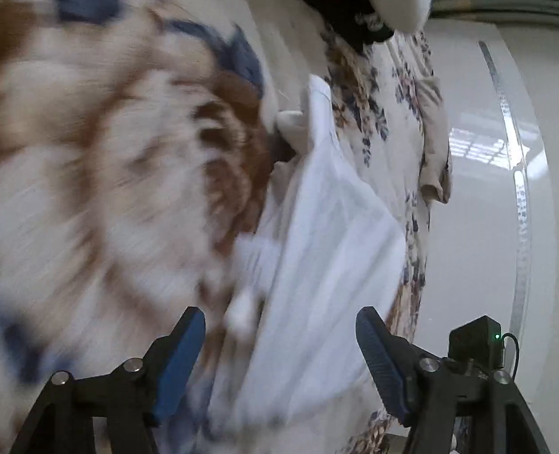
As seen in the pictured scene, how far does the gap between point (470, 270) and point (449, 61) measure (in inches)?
35.30

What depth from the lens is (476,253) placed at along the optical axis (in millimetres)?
667

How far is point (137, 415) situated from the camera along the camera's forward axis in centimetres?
4.9

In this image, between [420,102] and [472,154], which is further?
[472,154]

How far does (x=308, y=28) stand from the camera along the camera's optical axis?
204 millimetres

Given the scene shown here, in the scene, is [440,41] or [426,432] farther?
[440,41]

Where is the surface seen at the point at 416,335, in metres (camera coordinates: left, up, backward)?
(-0.417, -0.323, -0.695)

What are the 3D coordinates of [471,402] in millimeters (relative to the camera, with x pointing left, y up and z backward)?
(-59, -53, -54)

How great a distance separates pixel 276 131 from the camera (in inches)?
7.06

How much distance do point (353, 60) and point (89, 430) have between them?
0.364 m

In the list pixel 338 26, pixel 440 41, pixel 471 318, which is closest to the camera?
pixel 338 26

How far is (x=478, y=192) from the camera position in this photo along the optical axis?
70.3 cm

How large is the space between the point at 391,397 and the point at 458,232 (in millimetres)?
833

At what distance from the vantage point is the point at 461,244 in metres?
0.699

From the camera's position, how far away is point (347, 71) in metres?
0.253

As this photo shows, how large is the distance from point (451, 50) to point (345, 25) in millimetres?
1107

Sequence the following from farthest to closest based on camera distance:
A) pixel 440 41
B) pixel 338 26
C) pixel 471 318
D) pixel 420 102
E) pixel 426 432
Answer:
pixel 440 41, pixel 471 318, pixel 420 102, pixel 338 26, pixel 426 432

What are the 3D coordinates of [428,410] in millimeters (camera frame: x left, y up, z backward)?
(-38, -46, -50)

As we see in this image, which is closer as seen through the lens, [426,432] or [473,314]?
[426,432]

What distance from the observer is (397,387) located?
64 mm

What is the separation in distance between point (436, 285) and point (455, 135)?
0.539 meters

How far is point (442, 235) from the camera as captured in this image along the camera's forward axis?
737 mm

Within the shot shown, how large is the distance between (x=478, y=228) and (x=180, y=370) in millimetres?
893
